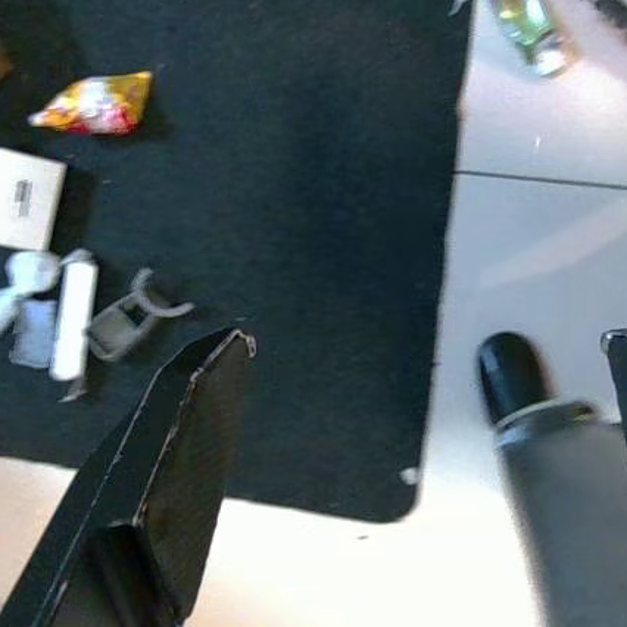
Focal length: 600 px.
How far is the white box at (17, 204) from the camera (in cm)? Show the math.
Real size: about 10.1 cm
Opposite edges: (9, 246), (28, 155)
Size in the image = sqrt((28 - 9)^2 + (246 - 155)^2) = 93 px
Depth = focal length * real size / size in the image = 600 * 10.1 / 93 = 65.2 cm
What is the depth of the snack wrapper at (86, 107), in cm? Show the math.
Real size: about 11.5 cm
Opposite edges: (35, 113), (144, 101)
Size in the image = sqrt((144 - 35)^2 + (113 - 101)^2) = 110 px
Depth = focal length * real size / size in the image = 600 * 11.5 / 110 = 62.7 cm
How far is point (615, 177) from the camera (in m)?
0.654
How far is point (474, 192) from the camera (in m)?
0.665
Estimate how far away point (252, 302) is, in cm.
68.0
